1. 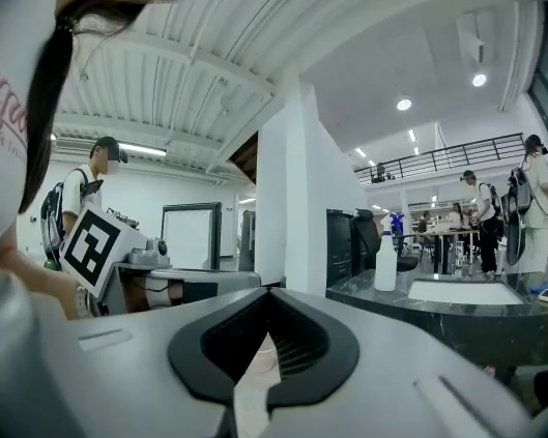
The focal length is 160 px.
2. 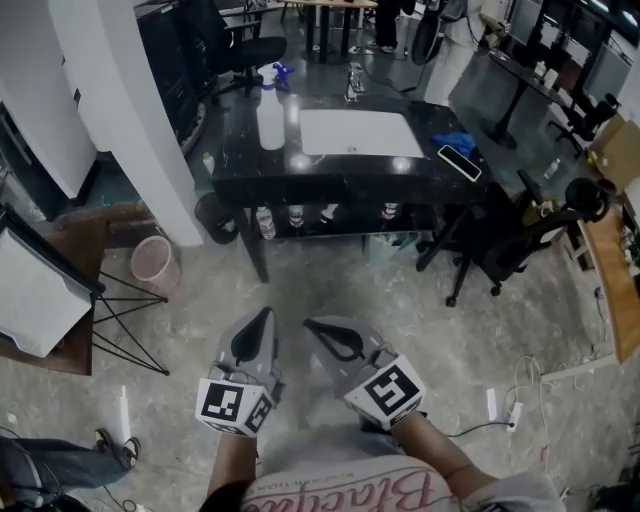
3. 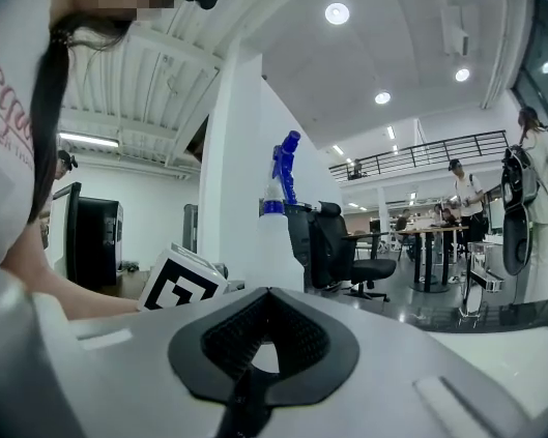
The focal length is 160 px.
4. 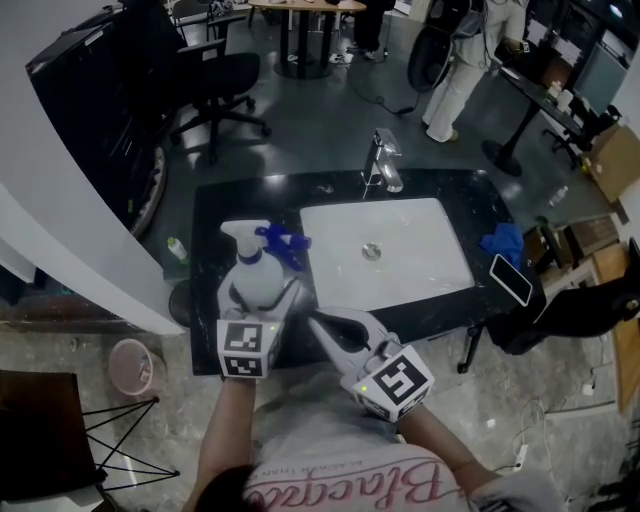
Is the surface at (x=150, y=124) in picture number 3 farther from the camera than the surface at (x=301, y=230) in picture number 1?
yes
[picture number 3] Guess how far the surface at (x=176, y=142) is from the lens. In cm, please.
211cm
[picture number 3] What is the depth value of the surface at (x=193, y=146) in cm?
241cm
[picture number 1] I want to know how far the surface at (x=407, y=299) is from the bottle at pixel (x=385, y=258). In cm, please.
16cm
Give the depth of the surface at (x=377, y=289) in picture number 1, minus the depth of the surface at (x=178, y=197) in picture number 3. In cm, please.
-295cm
